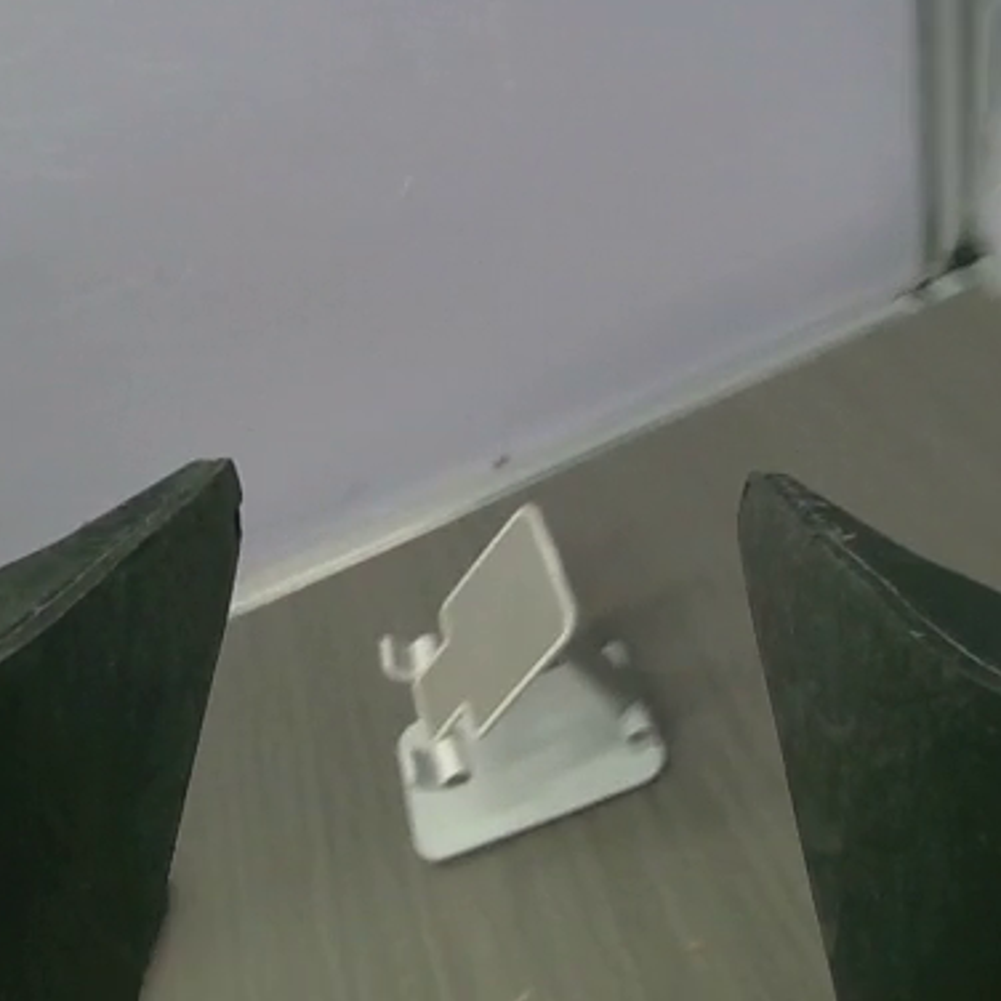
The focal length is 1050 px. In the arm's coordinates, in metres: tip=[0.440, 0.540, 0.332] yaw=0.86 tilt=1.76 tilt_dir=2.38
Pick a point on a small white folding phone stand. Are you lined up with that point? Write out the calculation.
Small white folding phone stand: pixel (533, 728)
Where the gripper would land if lowered vertically: below the image
Gap right in the image ≈ -0.059 m
Gap up in the image ≈ 0.153 m
Image right, in the arm's axes = (cos(yaw), sin(yaw)) = (cos(0.86), sin(0.86)) = (0.652, 0.758)
Image up, in the arm's axes = (-sin(yaw), cos(yaw)) = (-0.758, 0.652)
Move = gap right × image right + gap up × image up = -0.059 × (0.652, 0.758) + 0.153 × (-0.758, 0.652) = (-0.154, 0.055) m
Goal = tip + move = (0.440, 0.540) + (-0.154, 0.055) = (0.286, 0.595) m
Length of the move = √((-0.154)² + 0.055²) = 0.164 m
Lined up (within 0.02 m)? 0.164 ≥ 0.02, so no
